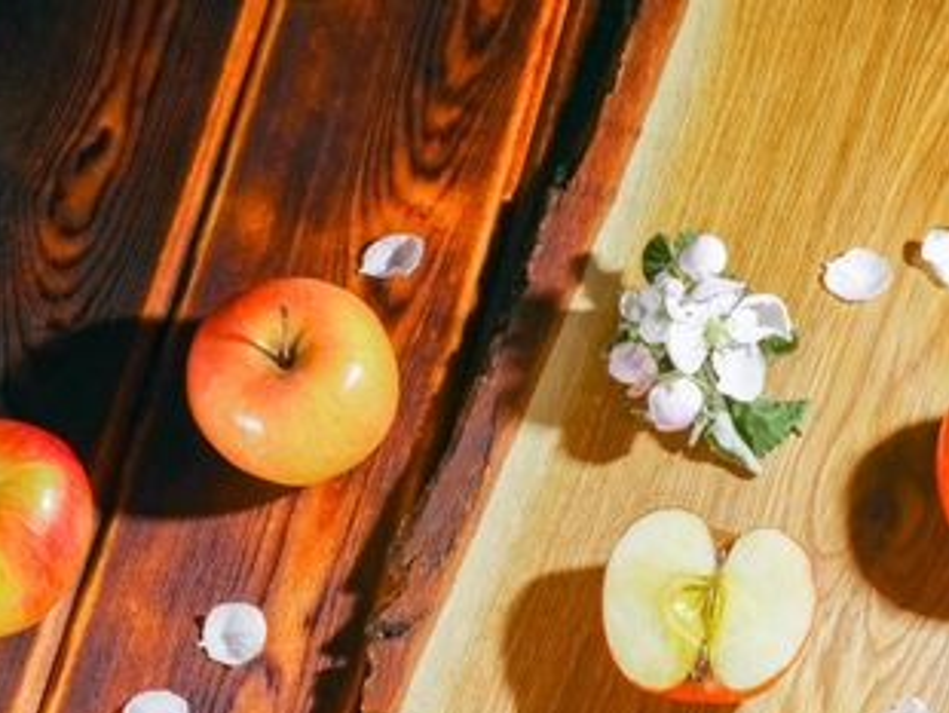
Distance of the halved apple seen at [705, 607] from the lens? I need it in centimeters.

93.3 cm

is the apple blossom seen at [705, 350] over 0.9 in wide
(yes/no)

Yes

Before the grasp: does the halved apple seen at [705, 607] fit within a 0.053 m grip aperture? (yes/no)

No

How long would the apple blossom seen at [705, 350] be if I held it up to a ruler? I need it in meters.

0.082 m

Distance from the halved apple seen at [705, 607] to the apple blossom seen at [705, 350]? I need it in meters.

0.085 m

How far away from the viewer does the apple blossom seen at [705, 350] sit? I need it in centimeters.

94.9 cm

